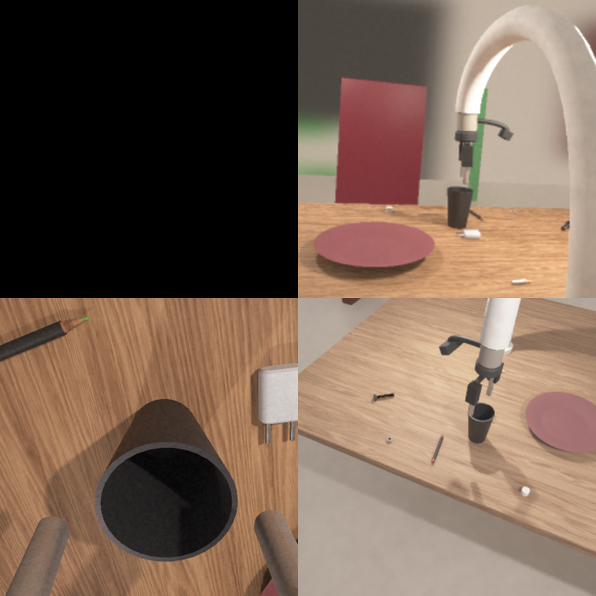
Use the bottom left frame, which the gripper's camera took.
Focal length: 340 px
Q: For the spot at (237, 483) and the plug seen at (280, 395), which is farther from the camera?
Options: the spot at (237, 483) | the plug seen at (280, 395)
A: the spot at (237, 483)
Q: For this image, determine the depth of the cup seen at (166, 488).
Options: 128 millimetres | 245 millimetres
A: 245 millimetres
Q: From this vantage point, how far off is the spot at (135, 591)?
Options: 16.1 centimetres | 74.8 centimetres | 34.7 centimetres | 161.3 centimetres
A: 34.7 centimetres
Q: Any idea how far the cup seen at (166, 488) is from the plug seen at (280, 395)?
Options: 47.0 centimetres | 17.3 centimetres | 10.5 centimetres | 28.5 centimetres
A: 10.5 centimetres
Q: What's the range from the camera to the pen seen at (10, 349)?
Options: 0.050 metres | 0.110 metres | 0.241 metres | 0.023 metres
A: 0.241 metres
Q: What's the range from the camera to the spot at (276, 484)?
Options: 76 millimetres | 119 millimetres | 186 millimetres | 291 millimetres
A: 291 millimetres
